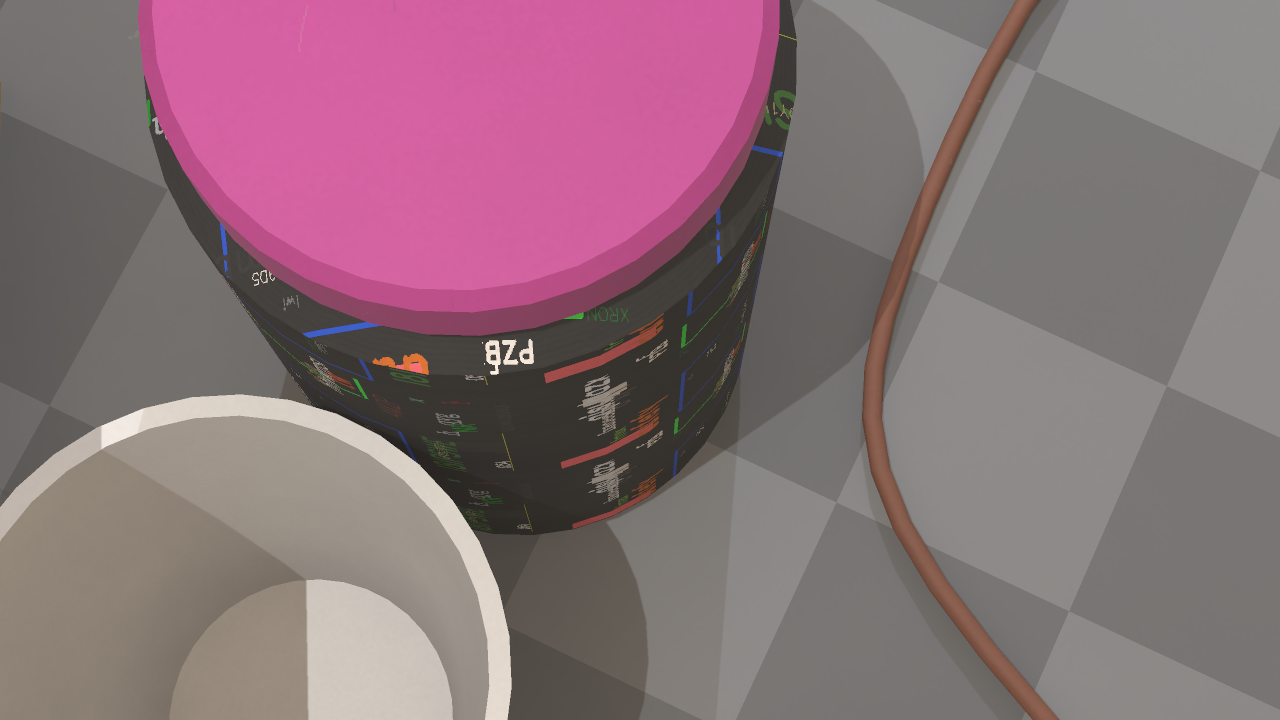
### How far is point <360, 346> to point <126, 229>? Measure in cm.
15.6cm

### In this picture, how far from the camera is point <46, 679>? Measure in cm.
33.0cm

### If I drew a straight line from point <46, 679> to point <1, 546>, how long would it be? Measure in cm.
3.4cm

### Tell me if point <233, 676> is nearer to the camera than 20cm. (yes/no)
no

### In terms of distance from the camera, does point <1, 546> exceed point <126, 229>? (yes/no)
no

### How far is point <360, 346> from me, looking through this camera? Measure in cm.
26.3cm

### Work out which of point <159, 198> and point <570, 373> is closer to the camera.
point <570, 373>

